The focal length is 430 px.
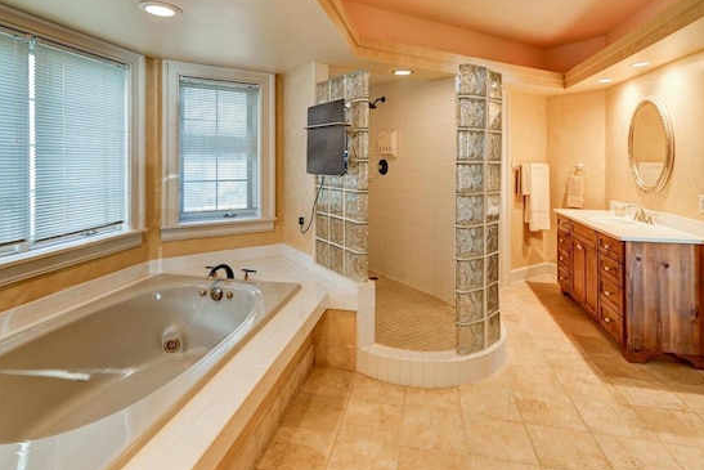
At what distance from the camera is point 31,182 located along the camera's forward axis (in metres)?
2.17

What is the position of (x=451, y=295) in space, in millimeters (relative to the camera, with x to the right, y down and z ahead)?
(924, 570, 4037)

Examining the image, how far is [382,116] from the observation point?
15.6ft

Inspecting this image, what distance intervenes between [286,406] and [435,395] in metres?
0.91

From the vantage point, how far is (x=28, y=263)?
212 centimetres

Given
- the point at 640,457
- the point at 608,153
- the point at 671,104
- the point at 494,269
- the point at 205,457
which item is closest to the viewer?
the point at 205,457

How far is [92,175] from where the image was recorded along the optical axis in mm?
2598

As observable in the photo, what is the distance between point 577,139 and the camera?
16.4 ft

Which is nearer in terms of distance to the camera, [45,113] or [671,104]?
[45,113]

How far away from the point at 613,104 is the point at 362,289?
3608 millimetres

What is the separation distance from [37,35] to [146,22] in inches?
20.8

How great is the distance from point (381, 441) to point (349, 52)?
2.43 meters

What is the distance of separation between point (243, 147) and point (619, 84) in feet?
12.4

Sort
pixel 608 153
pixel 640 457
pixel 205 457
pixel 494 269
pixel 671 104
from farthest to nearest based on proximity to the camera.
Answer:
pixel 608 153
pixel 671 104
pixel 494 269
pixel 640 457
pixel 205 457

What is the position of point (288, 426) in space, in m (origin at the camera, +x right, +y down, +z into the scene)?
(-0.34, 1.02, 2.24)

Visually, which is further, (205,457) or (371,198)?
(371,198)

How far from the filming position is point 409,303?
4041mm

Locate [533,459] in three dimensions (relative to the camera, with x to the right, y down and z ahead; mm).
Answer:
(860, 1066, 2039)

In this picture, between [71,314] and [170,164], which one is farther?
[170,164]

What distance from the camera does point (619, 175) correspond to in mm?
4458

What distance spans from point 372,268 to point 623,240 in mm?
2713

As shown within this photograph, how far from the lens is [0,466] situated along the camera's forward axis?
1073mm

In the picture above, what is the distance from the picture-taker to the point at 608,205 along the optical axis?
475 centimetres
